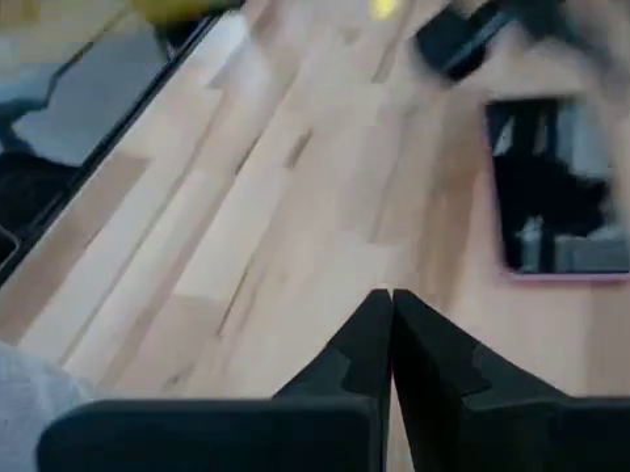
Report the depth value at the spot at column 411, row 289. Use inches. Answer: around 9.5 in
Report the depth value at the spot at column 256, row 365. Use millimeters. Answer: around 241 mm
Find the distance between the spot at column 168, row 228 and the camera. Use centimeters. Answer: around 32.1 cm
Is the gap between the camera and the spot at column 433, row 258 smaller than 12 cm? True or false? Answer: false
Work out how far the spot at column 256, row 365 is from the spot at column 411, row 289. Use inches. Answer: around 3.8 in
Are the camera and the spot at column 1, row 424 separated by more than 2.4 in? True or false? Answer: true
